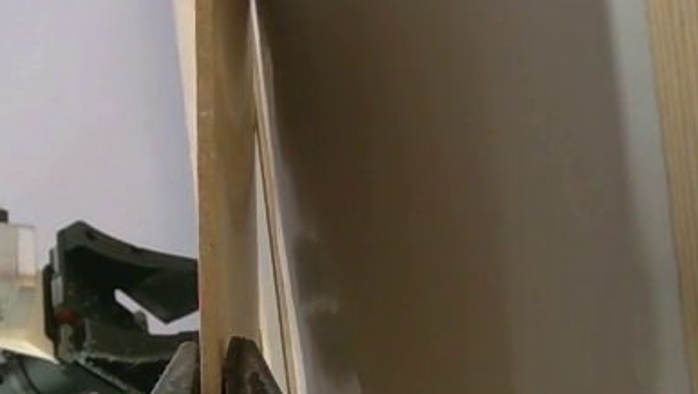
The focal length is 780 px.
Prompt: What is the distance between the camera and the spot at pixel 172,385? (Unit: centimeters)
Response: 11.3 centimeters

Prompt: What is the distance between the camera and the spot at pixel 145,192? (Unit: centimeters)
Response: 77.5 centimeters

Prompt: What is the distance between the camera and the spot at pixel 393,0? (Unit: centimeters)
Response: 27.2 centimeters

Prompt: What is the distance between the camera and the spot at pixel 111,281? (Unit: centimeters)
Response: 44.6 centimeters

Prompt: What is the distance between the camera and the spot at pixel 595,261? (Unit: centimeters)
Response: 18.6 centimeters

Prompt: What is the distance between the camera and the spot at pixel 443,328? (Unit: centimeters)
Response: 25.7 centimeters

